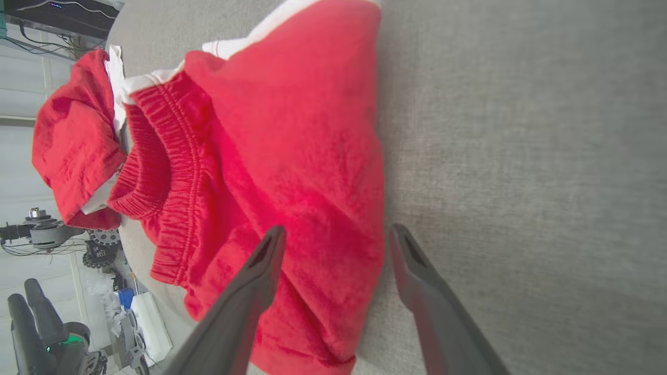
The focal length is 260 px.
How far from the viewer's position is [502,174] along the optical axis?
95 millimetres

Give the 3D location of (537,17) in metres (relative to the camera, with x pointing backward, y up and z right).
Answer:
(-0.088, 0.061, 0.073)

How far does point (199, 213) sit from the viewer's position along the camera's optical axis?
0.518ft

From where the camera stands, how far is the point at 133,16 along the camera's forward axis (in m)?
0.346

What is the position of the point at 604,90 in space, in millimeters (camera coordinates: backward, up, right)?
(-78, 31, 87)

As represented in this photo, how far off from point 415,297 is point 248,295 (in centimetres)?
4.8

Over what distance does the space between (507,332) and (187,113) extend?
7.36 inches

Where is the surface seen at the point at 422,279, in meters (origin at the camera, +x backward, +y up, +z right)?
(-0.076, -0.027, 0.026)

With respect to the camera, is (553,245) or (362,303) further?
(362,303)

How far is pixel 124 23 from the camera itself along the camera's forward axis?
376 mm

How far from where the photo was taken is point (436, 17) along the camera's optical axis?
0.352ft

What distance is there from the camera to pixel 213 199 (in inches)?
6.33

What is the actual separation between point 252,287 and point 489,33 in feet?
0.404

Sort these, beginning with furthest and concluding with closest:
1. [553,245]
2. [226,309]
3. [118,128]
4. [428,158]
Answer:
[118,128] → [428,158] → [553,245] → [226,309]

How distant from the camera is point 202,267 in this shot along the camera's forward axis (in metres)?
0.163

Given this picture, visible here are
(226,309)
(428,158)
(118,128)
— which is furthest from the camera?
(118,128)

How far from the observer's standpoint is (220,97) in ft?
0.424

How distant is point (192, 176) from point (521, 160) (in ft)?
0.548

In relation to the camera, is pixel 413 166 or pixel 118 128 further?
pixel 118 128

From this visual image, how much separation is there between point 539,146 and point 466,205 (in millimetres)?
32

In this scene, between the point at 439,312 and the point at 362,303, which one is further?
the point at 362,303

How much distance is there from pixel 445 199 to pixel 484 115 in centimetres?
3.6

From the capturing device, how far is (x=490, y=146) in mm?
97
